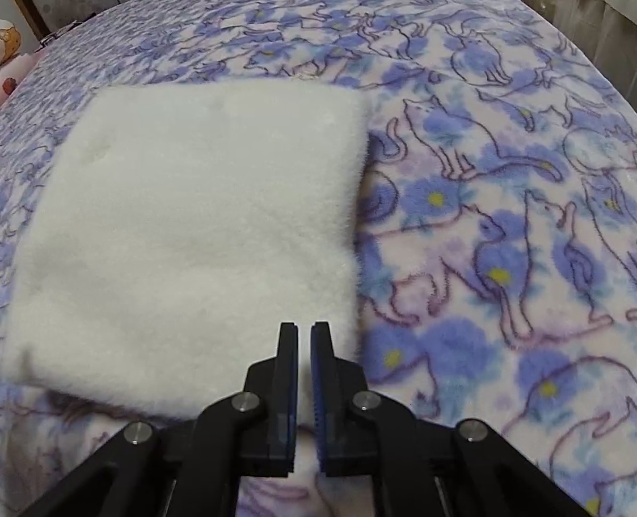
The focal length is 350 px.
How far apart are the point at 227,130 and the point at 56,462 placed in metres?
0.310

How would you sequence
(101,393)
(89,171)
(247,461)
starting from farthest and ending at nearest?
(89,171)
(101,393)
(247,461)

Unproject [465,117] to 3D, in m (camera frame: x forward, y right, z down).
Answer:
(0.272, 0.132, -0.124)

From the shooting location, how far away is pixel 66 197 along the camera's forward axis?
0.713ft

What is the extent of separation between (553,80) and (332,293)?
0.346 m

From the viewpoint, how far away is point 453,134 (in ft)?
0.867

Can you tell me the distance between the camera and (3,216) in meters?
0.363

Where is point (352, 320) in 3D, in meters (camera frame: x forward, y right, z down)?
(0.179, 0.018, 0.032)

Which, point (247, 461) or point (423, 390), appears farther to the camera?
point (423, 390)

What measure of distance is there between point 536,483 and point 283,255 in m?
0.166

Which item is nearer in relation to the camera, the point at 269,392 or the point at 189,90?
the point at 269,392

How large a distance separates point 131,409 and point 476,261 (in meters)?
0.237

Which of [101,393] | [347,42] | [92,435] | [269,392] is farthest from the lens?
[347,42]

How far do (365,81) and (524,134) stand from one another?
0.549ft

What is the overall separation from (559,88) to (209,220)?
0.372 m

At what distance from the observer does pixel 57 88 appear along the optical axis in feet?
1.963

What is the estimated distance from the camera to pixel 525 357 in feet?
0.588

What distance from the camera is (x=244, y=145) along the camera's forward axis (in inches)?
9.40

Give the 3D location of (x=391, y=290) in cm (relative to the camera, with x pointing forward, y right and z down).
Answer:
(22.1, 4.7, 2.1)

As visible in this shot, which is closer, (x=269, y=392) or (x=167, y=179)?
(x=269, y=392)

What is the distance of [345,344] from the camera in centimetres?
17.0

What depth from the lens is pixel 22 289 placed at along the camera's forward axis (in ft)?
0.631

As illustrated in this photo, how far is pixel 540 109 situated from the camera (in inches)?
10.59
